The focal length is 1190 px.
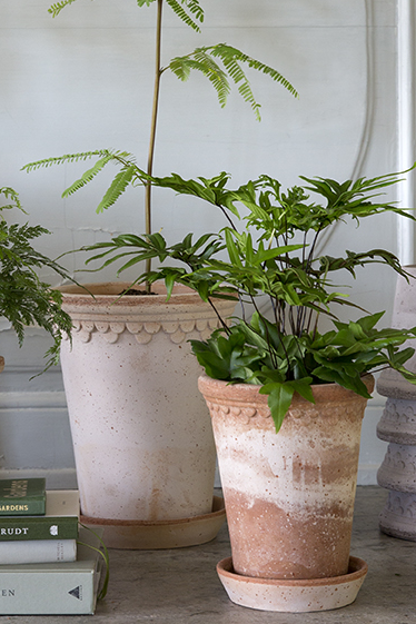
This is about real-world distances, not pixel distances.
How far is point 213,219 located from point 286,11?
0.27 metres

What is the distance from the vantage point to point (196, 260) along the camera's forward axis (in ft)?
3.56

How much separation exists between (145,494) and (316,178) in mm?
441

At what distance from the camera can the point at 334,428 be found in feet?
3.28

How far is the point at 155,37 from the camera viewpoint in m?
1.44

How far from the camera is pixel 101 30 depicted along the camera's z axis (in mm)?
1436

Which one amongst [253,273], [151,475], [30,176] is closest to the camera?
[253,273]

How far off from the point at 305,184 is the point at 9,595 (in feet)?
2.29

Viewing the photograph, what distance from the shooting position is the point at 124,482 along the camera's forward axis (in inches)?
48.5

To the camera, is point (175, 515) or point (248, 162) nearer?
point (175, 515)

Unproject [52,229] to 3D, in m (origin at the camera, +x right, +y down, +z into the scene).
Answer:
(-0.19, -0.10, 1.46)

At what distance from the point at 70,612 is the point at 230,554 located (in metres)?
0.22

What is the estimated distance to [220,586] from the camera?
1095 mm

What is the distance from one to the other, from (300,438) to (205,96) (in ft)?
1.94

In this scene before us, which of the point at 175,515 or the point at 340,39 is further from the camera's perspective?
the point at 340,39

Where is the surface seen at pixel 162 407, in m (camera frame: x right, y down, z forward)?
(-0.05, 0.10, 1.22)

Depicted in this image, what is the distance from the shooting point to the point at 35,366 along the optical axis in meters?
1.48

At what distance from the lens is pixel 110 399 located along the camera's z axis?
48.2 inches

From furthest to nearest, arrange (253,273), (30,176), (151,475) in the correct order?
(30,176)
(151,475)
(253,273)

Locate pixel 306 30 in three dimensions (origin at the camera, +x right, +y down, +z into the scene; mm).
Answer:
(123, -348, 1460)

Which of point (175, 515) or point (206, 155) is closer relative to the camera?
point (175, 515)

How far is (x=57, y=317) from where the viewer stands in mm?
1142

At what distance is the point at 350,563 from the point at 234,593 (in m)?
0.11
